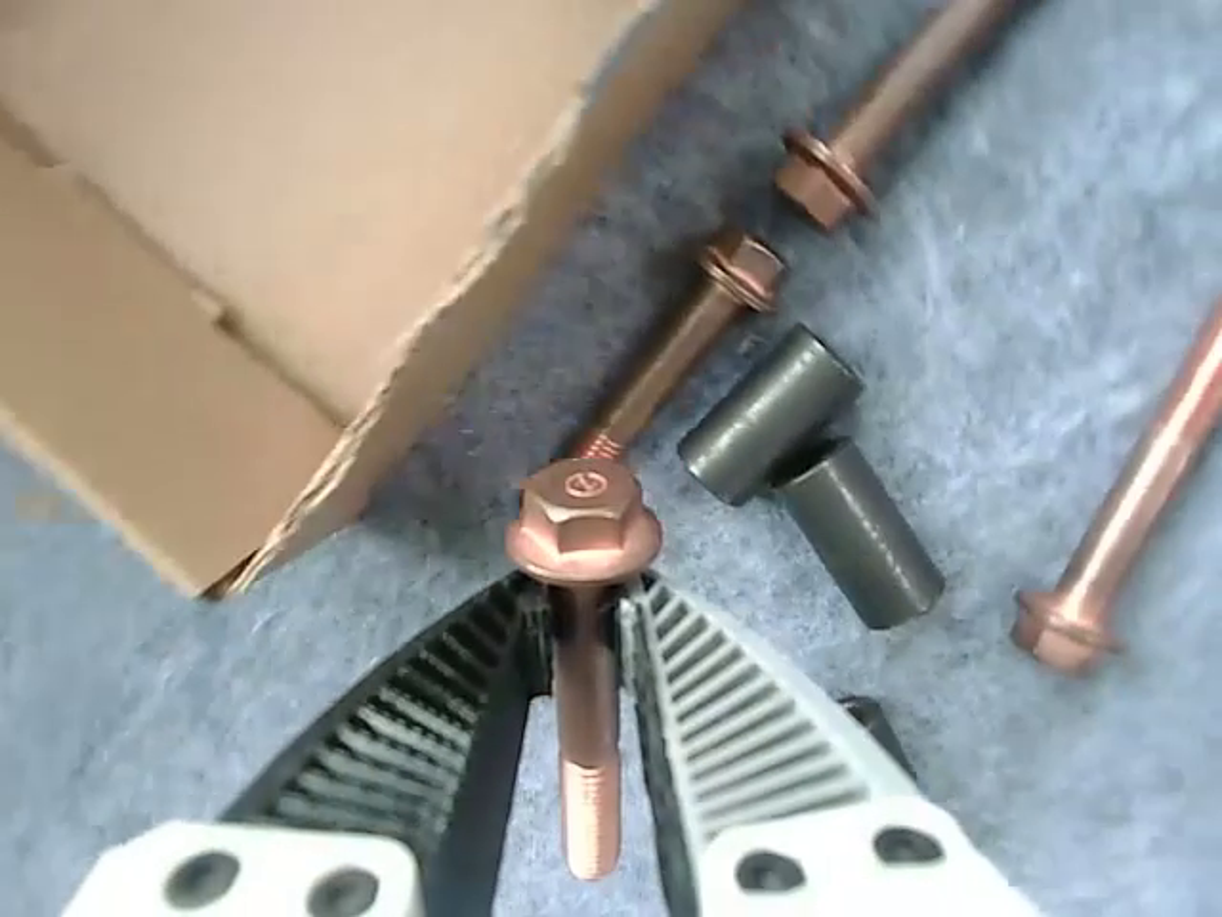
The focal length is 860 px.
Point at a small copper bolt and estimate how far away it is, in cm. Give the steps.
Location: (745, 268)
Opposite edges: (633, 441), (761, 244)
Apparent size = sqrt((761 - 633)**2 + (441 - 244)**2) = 235 px
Actual size ~ 4.6 cm
Distance = focal length * actual size / apparent size = 860 * 4.6 / 235 = 16.8 cm
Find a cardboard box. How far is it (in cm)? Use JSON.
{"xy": [281, 211], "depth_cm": 18.6}
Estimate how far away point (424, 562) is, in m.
0.20
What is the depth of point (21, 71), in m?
0.19
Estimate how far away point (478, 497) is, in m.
0.19
